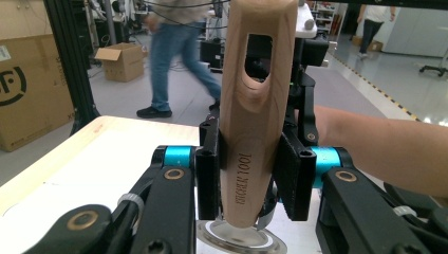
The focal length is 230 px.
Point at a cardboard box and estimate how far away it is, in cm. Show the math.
Position in the image: (36, 106)
Edges: (36, 36), (36, 138)
Span in the image = 138 - 36 = 102 px
Real span: about 67.5 cm
Depth = focal length * real span / span in the image = 230 * 67.5 / 102 = 152.2 cm
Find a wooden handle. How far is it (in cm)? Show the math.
Position in the image: (254, 100)
Edges: (220, 109), (283, 115)
Span in the image = sqrt((283 - 220)^2 + (115 - 109)^2) = 63 px
Real span: about 2.4 cm
Depth = focal length * real span / span in the image = 230 * 2.4 / 63 = 8.8 cm
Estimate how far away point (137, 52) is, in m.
2.774
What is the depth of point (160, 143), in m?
0.546
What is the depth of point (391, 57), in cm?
474.3
